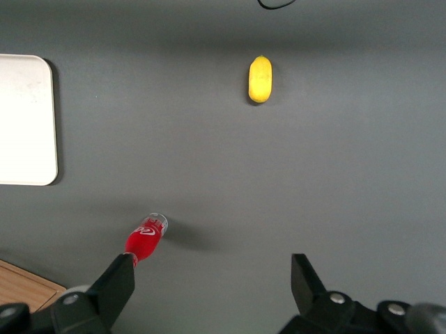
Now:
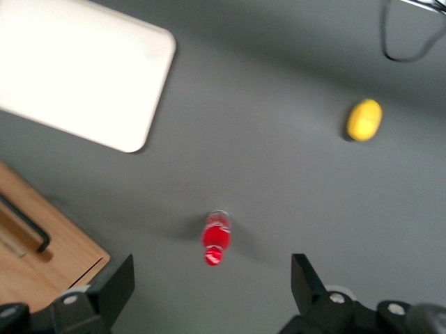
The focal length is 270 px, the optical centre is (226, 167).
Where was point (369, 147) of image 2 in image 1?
[278, 105]
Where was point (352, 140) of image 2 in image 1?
[257, 103]
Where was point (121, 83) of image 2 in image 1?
[15, 120]
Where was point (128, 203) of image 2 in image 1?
[65, 233]
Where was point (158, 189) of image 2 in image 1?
[88, 211]
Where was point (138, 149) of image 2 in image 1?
[54, 178]
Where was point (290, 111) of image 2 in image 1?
[187, 94]
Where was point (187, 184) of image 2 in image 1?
[113, 197]
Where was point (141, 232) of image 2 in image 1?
[88, 257]
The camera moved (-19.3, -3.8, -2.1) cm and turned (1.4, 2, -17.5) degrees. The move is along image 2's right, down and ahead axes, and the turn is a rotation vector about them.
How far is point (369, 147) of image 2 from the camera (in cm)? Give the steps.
Same point in image 1: (278, 105)
Lens distortion: small
With the camera's turn undone = (278, 105) rotated by (-1.4, -2, 17.5) degrees = (283, 129)
Shift in x = 283 - 369 = -86 px
Pixels from centre = 283 - 226 = 57 px
Depth = (focal length * move right - pixels from centre * move ahead) / shift = (270 * (-19.3) - 57 * (-2.1)) / (-86) = (-5211 - (-119.7)) / (-86) = -5091.3 / (-86) = 59.2 cm
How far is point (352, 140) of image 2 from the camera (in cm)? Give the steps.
Same point in image 1: (257, 103)
Lens distortion: small
With the camera's turn undone = (257, 103) rotated by (-1.4, -2, 17.5) degrees = (264, 121)
Shift in x = 264 - 352 = -88 px
Pixels from centre = 264 - 226 = 38 px
Depth = (focal length * move right - pixels from centre * move ahead) / shift = (270 * (-19.3) - 38 * (-2.1)) / (-88) = (-5211 - (-79.8)) / (-88) = -5131.2 / (-88) = 58.3 cm
